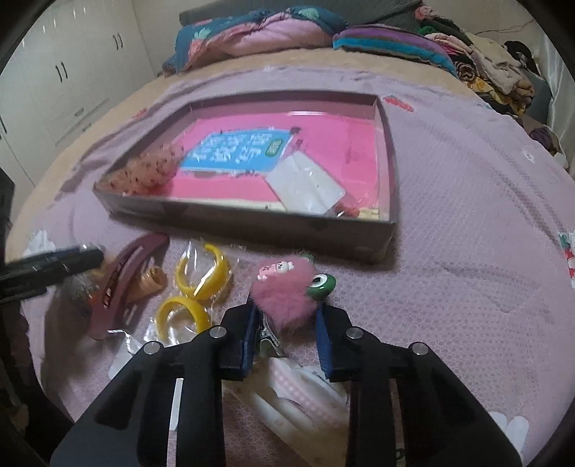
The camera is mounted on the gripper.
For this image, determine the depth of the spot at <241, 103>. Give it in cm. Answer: roughly 29.2 centimetres
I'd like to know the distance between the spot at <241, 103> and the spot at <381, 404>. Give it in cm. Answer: roughly 36.5 centimetres
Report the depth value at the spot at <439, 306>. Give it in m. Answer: roughly 0.108 metres
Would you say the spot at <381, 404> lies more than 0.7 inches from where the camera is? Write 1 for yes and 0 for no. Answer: 1
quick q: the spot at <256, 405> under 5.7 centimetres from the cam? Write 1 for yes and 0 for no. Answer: 0
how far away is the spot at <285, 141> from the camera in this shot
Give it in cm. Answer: roughly 22.8 centimetres
